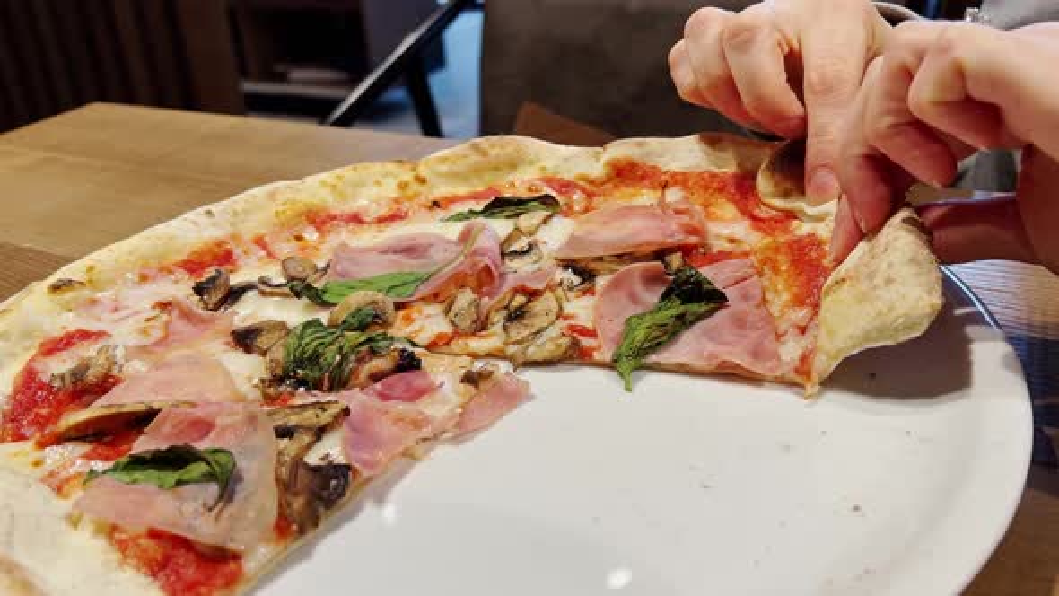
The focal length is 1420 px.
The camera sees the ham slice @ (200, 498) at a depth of 41.2 cm.
